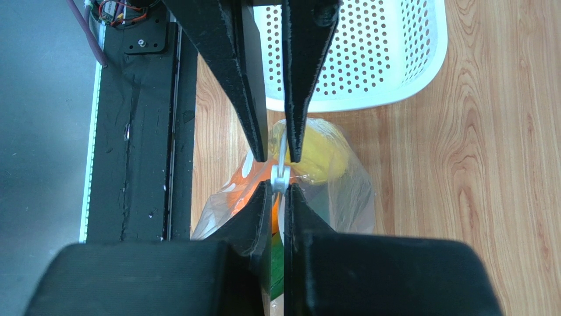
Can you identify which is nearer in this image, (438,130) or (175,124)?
(438,130)

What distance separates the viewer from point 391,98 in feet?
0.95

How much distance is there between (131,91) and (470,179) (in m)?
0.49

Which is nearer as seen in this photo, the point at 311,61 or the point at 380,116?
the point at 311,61

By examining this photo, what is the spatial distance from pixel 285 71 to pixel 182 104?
0.37 metres

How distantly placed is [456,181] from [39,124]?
2.030 ft

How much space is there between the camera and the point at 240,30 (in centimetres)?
10.0

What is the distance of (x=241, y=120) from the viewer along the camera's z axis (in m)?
0.12

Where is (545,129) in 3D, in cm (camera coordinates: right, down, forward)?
(33.6, -3.5, 35.0)

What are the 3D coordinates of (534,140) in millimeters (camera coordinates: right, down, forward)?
(323, -21, 350)

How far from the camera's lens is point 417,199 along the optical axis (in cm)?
35.9

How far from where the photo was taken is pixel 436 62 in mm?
285

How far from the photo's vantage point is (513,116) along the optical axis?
1.173ft

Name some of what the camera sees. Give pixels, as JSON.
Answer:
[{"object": "yellow lemon", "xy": [316, 152]}]

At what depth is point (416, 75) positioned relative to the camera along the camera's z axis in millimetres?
303

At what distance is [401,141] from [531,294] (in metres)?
0.23

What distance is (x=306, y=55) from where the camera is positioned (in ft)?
0.32

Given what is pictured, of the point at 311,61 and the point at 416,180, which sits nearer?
the point at 311,61
